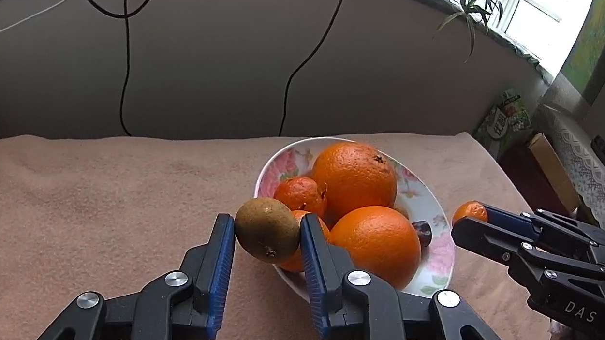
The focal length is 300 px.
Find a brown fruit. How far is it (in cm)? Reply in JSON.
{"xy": [267, 229], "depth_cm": 11.3}
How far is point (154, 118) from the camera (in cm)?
40.1
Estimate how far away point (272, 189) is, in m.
0.226
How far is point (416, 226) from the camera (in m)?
0.218
